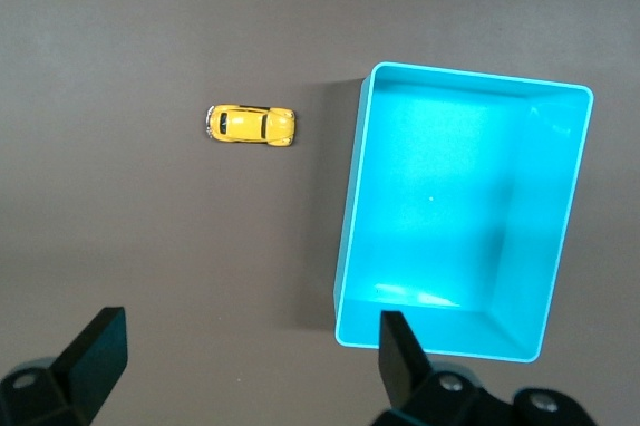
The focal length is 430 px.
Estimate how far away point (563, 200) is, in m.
0.480
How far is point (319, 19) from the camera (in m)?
0.543
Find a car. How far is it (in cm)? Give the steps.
Position in the image: (251, 124)
Opposite edges: (206, 122), (295, 128)
Span in pixels = sqrt((295 - 206)**2 + (128 - 122)**2) = 89 px
True span ~ 11.1 cm
Depth = focal length * true span / span in pixels = 430 * 11.1 / 89 = 53.6 cm
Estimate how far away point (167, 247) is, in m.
0.579
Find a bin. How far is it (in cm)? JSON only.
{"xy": [356, 194], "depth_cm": 46.9}
